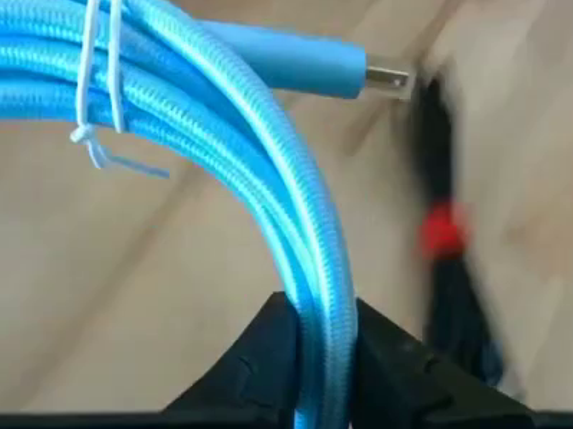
**Question:** The surface at x=69, y=48 and the surface at x=448, y=208: which one is nearer to the camera?
**Answer:** surface at x=69, y=48

**Question:** The surface at x=162, y=53 and the surface at x=168, y=205: which one is nearer to the camera?
**Answer:** surface at x=162, y=53

**Question:** The surface at x=240, y=353 and the surface at x=448, y=93: which one is nearer to the camera?
**Answer:** surface at x=240, y=353

**Question:** Tell me how far into the scene the surface at x=59, y=68 sits, measured from the camera. Give it in inches. A rough figure will do. Just the number.
**Answer:** 3

